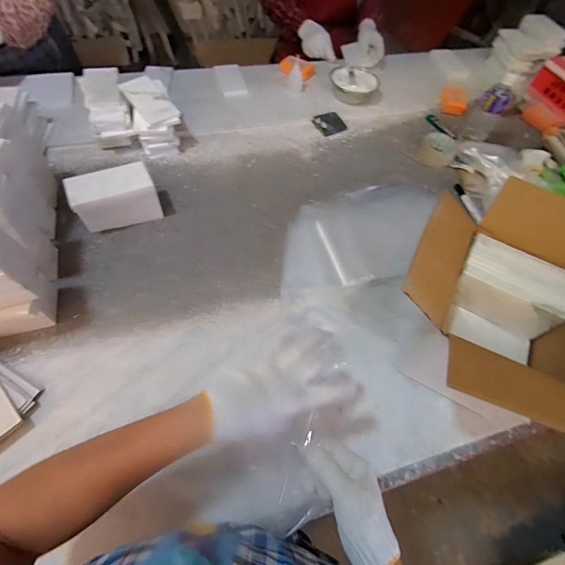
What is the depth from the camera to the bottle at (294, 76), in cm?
95.9
